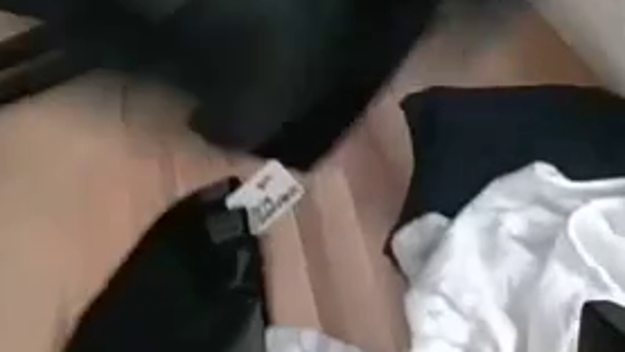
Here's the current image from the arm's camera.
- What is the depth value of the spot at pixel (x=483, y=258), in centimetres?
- 40.6 cm.
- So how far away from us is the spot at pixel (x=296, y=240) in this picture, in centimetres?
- 53.3 cm.
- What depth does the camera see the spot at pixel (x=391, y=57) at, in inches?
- 23.1 in.
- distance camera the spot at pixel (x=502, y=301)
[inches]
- 15.0 in.
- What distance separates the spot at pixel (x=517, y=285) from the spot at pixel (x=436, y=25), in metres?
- 0.270 m.
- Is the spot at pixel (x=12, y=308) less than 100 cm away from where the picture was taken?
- Yep.
